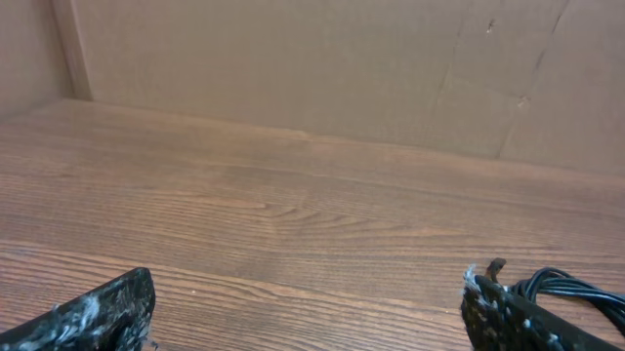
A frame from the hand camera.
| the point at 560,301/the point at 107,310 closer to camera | The point at 107,310. |
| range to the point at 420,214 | 425 millimeters. |
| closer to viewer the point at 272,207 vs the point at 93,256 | The point at 93,256. |
